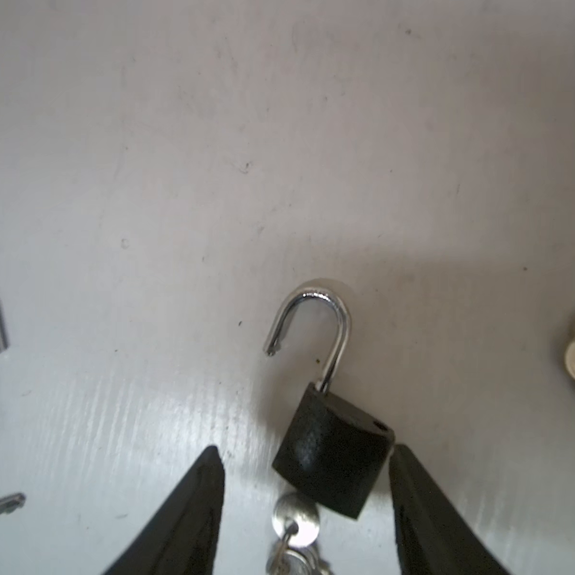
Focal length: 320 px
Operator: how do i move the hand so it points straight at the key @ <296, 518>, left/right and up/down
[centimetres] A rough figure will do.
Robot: left 0 / down 3
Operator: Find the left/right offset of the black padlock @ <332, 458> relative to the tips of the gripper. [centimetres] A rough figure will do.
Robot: right 1
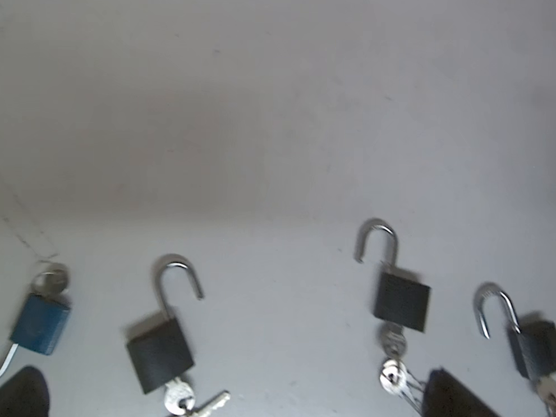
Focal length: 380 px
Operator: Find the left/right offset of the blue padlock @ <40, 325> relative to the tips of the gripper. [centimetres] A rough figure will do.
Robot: left 11
